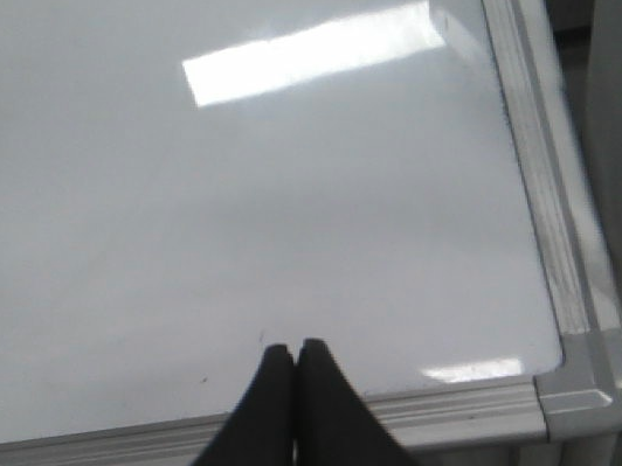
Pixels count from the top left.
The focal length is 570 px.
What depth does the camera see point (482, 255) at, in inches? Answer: About 7.5 inches
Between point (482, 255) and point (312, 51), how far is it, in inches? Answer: About 3.7 inches
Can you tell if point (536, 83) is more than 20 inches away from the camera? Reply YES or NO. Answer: NO
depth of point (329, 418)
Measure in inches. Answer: About 3.3 inches
